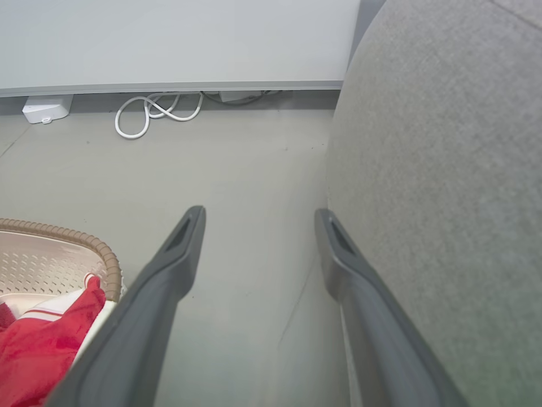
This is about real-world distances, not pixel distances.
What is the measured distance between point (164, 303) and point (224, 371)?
0.304m

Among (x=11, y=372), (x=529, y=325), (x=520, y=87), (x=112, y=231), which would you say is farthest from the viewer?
(x=112, y=231)

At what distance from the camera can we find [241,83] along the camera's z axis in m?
0.576

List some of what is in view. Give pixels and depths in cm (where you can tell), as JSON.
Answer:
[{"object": "seat", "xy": [468, 197], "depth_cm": 10.3}, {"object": "basket", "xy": [15, 226], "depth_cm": 25.6}, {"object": "small white box", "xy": [47, 107], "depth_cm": 60.8}, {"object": "white cord coil", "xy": [152, 112]}]

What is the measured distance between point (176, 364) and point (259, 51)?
0.532 m

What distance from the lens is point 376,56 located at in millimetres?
201

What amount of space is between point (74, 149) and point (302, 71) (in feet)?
1.647

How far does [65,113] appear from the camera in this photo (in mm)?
632

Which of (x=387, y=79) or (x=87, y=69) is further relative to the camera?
(x=87, y=69)

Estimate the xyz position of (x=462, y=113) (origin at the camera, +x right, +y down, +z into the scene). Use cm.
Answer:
(8.0, -3.8, 11.6)

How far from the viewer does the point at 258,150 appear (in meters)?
0.556

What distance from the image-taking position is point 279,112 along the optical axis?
63.5cm

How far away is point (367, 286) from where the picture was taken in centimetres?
7.1

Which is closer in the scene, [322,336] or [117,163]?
[322,336]

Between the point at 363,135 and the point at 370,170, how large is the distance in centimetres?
3.2

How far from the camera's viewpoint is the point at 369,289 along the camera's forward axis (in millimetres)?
70

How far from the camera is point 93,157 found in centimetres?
54.5

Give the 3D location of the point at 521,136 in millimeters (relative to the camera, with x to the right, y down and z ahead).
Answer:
(84, -22, 91)
